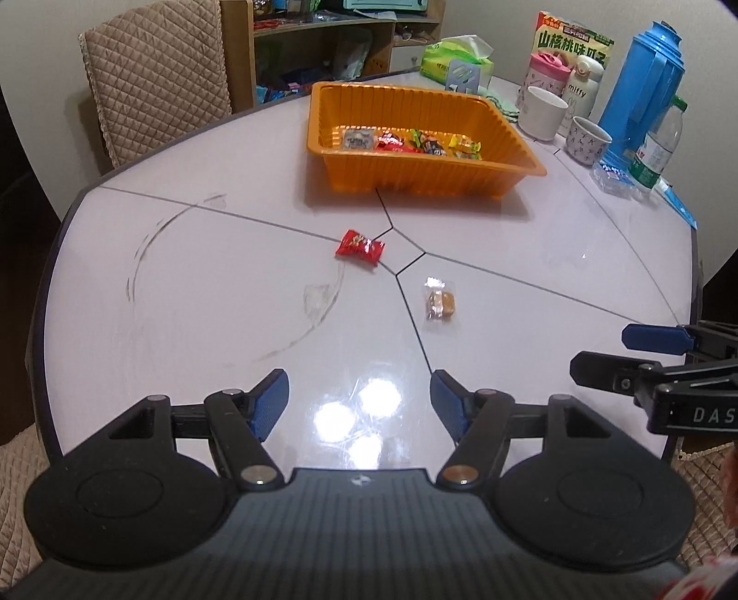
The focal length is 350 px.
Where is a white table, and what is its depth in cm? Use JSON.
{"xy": [185, 286], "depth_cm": 29.3}
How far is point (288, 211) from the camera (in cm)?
36.0
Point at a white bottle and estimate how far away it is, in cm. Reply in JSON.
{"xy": [582, 86], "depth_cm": 48.2}
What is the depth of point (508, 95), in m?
0.683
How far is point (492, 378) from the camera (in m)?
0.267
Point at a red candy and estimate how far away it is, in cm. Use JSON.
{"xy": [360, 246], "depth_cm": 31.4}
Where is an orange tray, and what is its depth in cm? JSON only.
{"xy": [517, 143], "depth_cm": 38.6}
